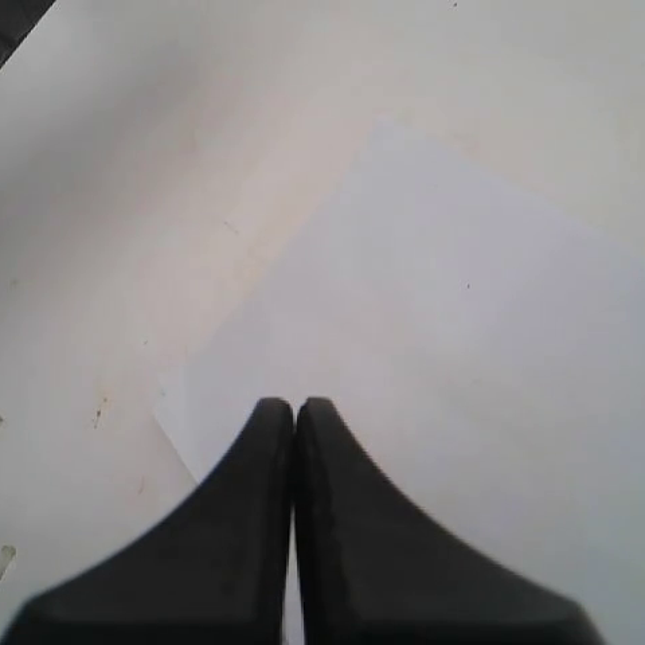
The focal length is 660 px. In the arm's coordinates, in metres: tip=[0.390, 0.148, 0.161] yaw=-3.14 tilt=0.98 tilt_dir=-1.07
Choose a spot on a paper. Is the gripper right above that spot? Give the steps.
Paper: pixel (501, 363)
Going straight down, the gripper lands at: (559, 563)
Offset right in the image ≈ -0.012 m
Offset up in the image ≈ 0.086 m
Image right, in the arm's axes = (cos(yaw), sin(yaw)) = (cos(-3.14), sin(-3.14)) = (-1.000, -0.002)
Image up, in the arm's axes = (-sin(yaw), cos(yaw)) = (0.002, -1.000)
Move = offset right * image right + offset up * image up = -0.012 * (-1.000, -0.002) + 0.086 * (0.002, -1.000) = (0.012, -0.086) m
Target = tip + move = (0.390, 0.148) + (0.012, -0.086) = (0.402, 0.062) m
Distance to move = sqrt(0.012^2 + (-0.086)^2) = 0.087 m
Lined up (within 0.02 m)? 0.087 >= 0.02, so no
